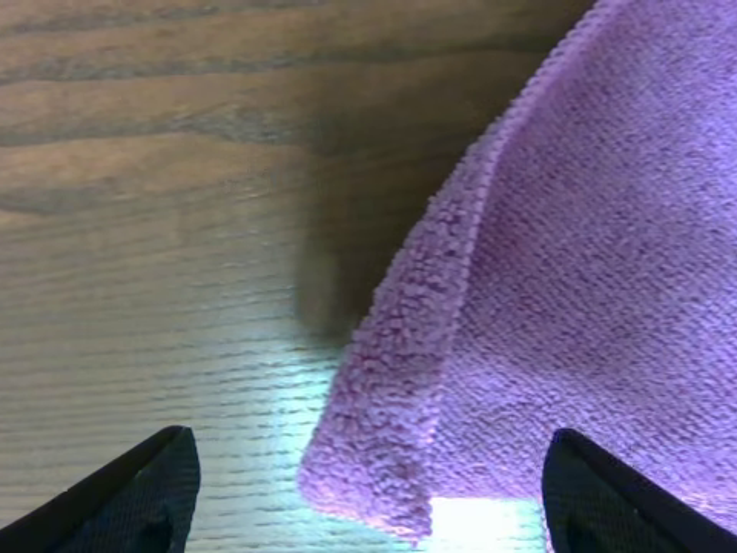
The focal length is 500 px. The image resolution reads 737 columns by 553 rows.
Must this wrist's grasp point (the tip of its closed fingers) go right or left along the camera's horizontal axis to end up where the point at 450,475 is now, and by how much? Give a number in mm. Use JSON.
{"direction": "right", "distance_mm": 22}

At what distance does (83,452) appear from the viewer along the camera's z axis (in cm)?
15.3

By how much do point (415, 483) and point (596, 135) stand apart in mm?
89

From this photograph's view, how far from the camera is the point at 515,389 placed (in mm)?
121

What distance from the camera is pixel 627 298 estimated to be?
11.7cm

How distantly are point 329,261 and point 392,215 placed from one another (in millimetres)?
21

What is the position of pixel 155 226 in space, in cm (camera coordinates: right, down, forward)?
(-5.9, -1.4, 13.8)

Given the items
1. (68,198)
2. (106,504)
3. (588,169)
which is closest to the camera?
(106,504)

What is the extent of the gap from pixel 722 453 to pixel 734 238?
4.9 centimetres

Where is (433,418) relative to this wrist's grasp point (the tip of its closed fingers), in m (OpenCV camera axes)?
(0.015, -0.003, 0.012)

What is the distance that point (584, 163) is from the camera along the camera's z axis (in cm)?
11.6

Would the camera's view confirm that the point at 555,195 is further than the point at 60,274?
No

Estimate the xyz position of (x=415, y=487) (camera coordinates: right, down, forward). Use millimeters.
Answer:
(10, 46, 109)

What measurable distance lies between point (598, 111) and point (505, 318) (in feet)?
0.171

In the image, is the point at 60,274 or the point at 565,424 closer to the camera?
the point at 565,424

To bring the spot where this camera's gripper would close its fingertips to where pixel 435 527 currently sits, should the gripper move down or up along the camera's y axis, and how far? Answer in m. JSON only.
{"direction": "down", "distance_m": 0.037}

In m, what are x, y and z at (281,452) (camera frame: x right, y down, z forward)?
(-0.025, 0.051, 0.144)

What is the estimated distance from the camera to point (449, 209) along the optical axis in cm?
10.6

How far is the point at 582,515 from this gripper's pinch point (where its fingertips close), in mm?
39

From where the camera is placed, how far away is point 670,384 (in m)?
0.116

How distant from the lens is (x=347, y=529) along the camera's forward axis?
145 mm

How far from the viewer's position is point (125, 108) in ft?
0.438

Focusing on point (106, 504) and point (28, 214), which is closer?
point (106, 504)

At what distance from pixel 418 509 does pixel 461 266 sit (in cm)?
5.4

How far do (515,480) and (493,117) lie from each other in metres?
0.089

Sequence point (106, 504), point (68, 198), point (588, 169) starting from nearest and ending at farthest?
point (106, 504) → point (588, 169) → point (68, 198)

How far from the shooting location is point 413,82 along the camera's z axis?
4.83 inches
